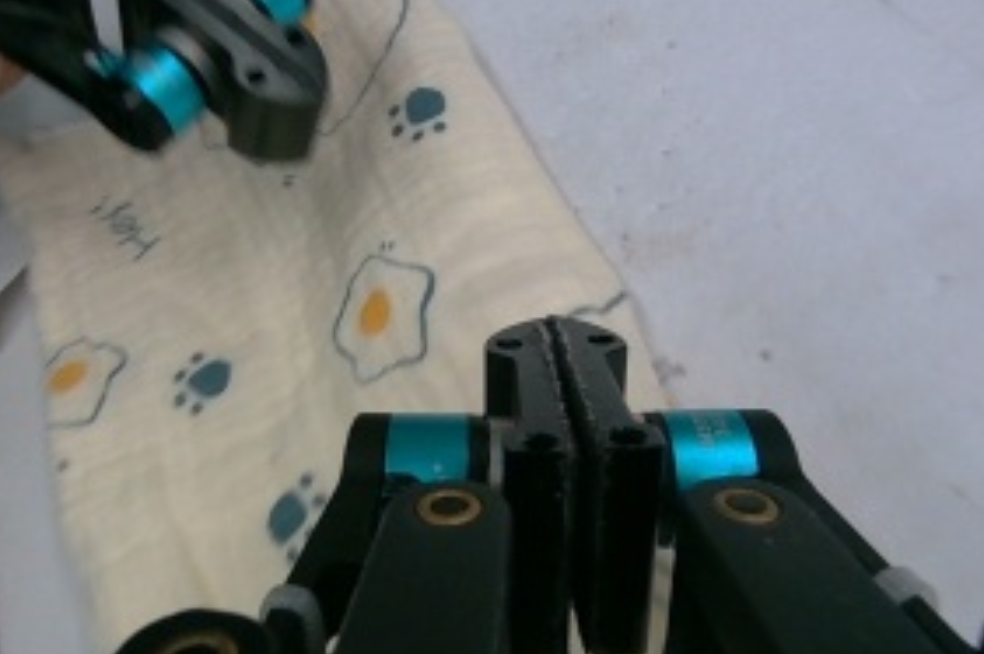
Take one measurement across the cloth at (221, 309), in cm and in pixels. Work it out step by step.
True size ≈ 14.2 cm
Edge pixels: (52, 394), (531, 155)
Apparent size = sqrt((531 - 52)^2 + (394 - 155)^2) = 535 px
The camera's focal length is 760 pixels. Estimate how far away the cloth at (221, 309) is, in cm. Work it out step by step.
Distance from the camera = focal length * true size / apparent size = 760 * 14.2 / 535 = 20.2 cm
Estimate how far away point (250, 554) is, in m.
0.166
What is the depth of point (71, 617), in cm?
17.3
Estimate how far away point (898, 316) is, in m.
0.149
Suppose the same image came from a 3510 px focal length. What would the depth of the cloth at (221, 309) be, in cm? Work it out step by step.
Distance from the camera = focal length * true size / apparent size = 3510 * 14.2 / 535 = 93.2 cm
